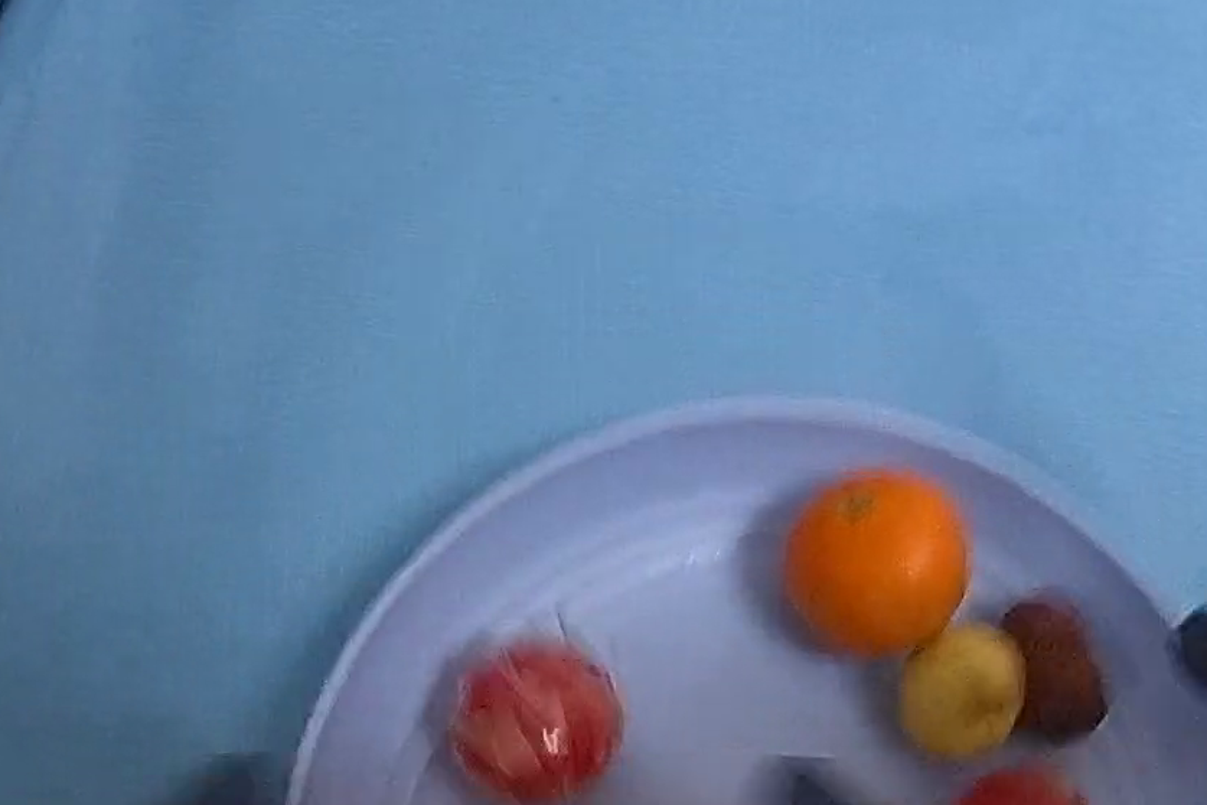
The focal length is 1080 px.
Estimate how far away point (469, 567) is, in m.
0.204
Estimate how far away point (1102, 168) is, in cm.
28.9
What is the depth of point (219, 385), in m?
0.244
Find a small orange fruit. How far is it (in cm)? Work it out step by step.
Position in the image: (874, 563)
Endpoints: (877, 471), (877, 655)
Apparent size = 655 − 471 = 184 px
Real size ≈ 3.7 cm
Distance from the camera = focal length × real size ÷ apparent size = 1080 × 3.7 ÷ 184 = 21.7 cm
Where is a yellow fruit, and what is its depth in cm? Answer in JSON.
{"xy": [962, 681], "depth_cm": 19.7}
